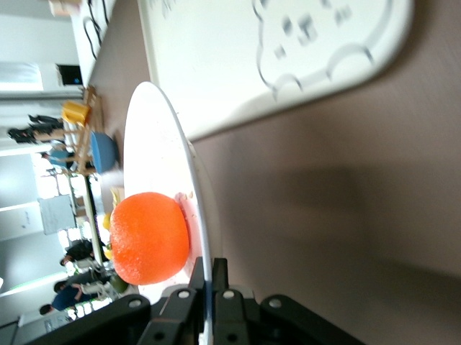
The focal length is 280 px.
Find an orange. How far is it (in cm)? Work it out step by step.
Pixel: (149, 236)
Opposite edges: (143, 192), (154, 282)
Size in pixels = sqrt((154 - 143)^2 + (282 - 192)^2) = 91 px
Real size: about 7.0 cm
Distance from the camera = focal length * real size / size in pixels = 280 * 7.0 / 91 = 21.5 cm
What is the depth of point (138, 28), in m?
0.498
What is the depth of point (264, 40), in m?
0.234
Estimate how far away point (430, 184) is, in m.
0.151
